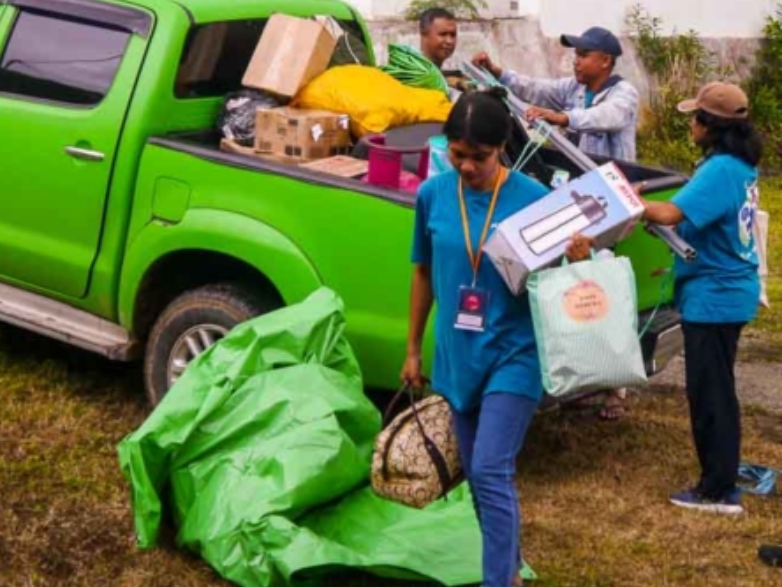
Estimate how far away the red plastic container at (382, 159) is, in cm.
590.2
